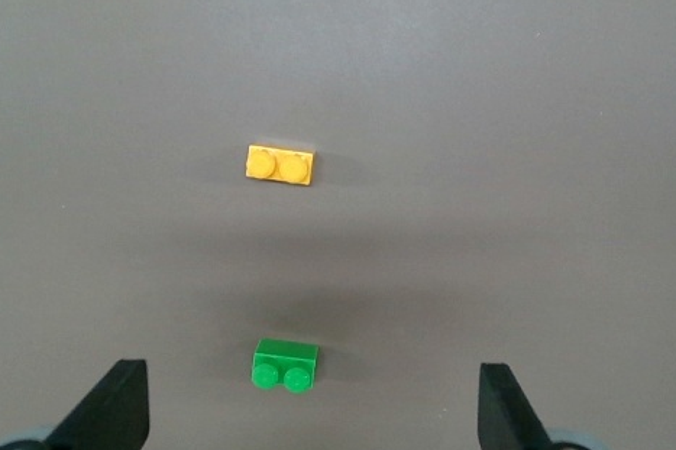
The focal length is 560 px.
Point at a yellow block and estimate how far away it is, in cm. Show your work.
Location: (268, 162)
Endpoints: (248, 160), (311, 169)
Size in the image = √((311 - 248)² + (169 - 160)²) = 64 px
Real size ≈ 6.1 cm
Distance from the camera = focal length × real size / size in the image = 560 × 6.1 / 64 = 53.4 cm
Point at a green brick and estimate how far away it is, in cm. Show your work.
Location: (284, 362)
Endpoints: (254, 361), (314, 370)
Size in the image = √((314 - 254)² + (370 - 361)²) = 61 px
Real size ≈ 6.1 cm
Distance from the camera = focal length × real size / size in the image = 560 × 6.1 / 61 = 56.0 cm
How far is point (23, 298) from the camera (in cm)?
59.7
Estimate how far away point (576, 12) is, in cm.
56.3
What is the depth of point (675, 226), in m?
0.585
